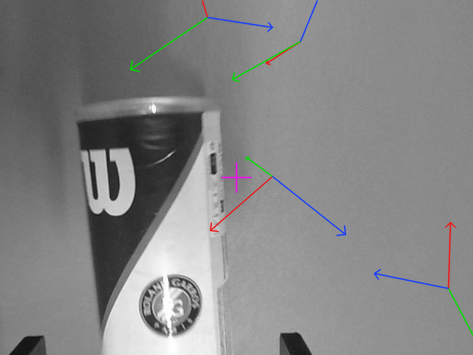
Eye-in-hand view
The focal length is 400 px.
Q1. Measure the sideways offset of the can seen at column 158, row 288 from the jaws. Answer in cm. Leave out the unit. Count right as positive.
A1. -0.2

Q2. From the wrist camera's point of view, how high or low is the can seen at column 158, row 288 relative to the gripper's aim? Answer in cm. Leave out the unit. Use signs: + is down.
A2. -2.3

